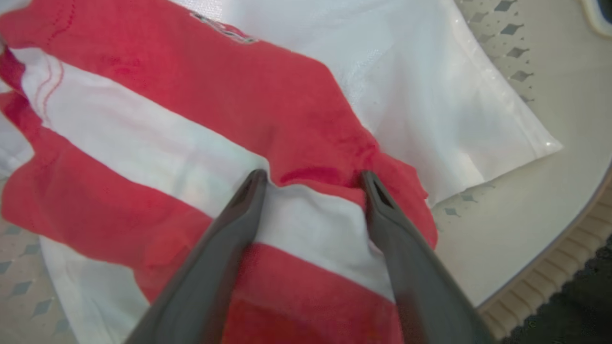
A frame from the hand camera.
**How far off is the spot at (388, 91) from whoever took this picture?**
14.0cm.

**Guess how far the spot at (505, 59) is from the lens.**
12.5cm.

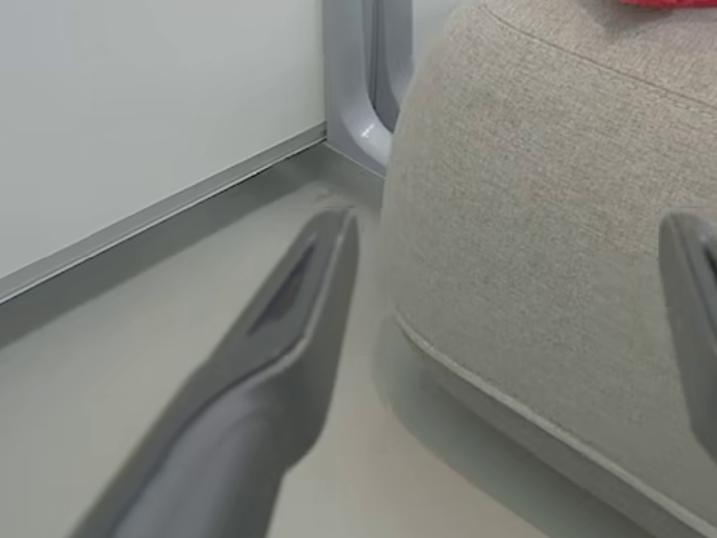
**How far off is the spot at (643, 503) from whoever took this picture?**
42.2cm.

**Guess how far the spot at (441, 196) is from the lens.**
41.1cm.

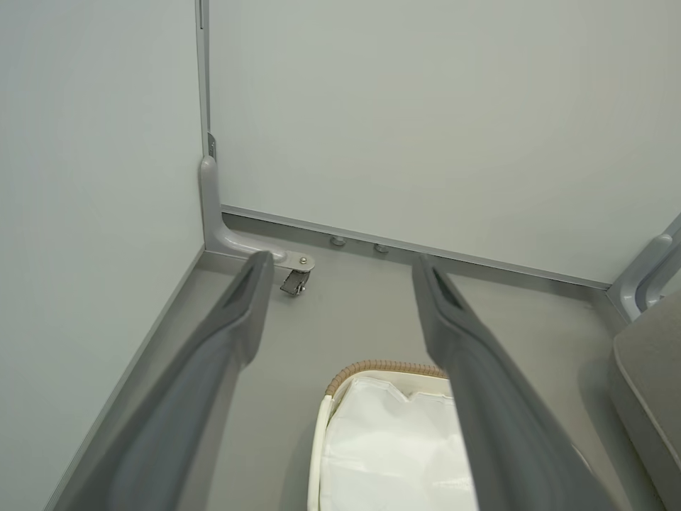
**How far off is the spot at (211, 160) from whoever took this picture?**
53.7cm.

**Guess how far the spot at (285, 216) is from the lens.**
74.6cm.

